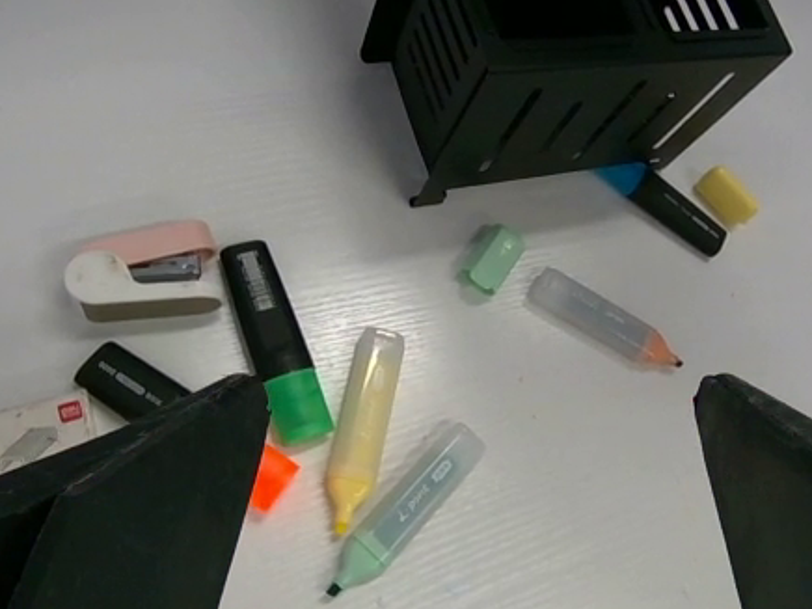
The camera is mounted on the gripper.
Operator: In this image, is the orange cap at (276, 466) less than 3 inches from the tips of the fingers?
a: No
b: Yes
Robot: a
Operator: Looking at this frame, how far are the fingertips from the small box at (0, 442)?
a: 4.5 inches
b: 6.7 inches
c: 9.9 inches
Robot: c
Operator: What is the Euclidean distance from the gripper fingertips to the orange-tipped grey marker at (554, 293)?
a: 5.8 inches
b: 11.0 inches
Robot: b
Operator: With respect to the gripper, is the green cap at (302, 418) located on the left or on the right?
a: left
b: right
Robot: a
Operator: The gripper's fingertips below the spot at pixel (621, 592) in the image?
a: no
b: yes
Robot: a
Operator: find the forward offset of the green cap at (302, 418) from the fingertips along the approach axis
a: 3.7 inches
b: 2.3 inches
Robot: a
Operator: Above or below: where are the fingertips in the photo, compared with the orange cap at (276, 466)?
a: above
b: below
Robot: a
